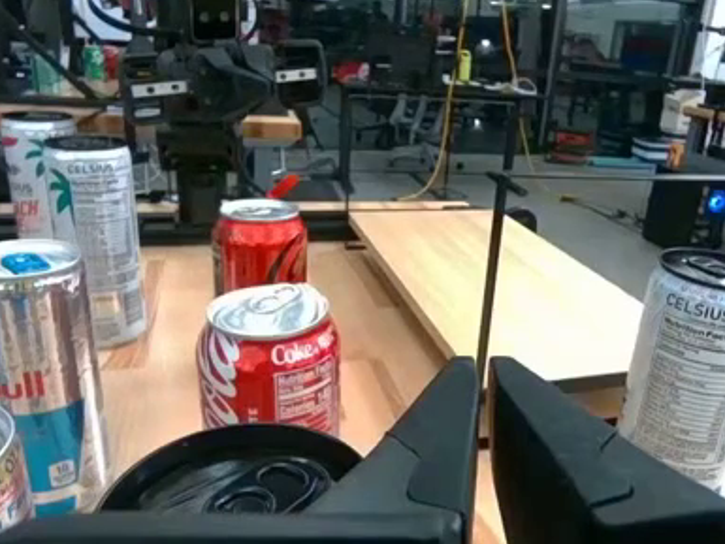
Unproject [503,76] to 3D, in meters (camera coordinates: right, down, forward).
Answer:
(1.030, -1.422, 4.386)

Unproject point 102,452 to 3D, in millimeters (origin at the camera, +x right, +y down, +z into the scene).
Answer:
(-138, 97, 345)

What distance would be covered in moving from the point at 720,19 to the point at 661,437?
5.166m

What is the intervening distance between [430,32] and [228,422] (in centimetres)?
424.8

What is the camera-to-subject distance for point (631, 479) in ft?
0.199

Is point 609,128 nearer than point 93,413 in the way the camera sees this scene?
No

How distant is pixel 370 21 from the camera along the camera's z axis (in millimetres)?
4062

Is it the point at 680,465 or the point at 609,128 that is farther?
the point at 609,128

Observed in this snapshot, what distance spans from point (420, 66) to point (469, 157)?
0.923m

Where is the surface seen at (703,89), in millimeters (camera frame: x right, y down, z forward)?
(2071, -1116, 3518)

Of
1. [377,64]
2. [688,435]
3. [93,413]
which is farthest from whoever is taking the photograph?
[377,64]

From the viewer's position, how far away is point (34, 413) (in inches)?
12.18

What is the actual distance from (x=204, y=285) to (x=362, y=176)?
3719mm

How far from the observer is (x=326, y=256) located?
2.325 ft

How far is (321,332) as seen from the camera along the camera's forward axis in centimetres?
27.6

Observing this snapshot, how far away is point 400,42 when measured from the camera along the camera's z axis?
412.3 cm

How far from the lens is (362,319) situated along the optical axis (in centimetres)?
55.7

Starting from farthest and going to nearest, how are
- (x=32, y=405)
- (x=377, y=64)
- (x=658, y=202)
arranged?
(x=377, y=64) > (x=658, y=202) > (x=32, y=405)

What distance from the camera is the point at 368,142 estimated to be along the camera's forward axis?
4954 millimetres

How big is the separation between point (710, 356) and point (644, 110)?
503.5cm

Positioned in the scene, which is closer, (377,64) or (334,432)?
(334,432)

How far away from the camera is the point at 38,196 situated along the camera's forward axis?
0.565 meters

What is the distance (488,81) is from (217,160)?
405.8 cm
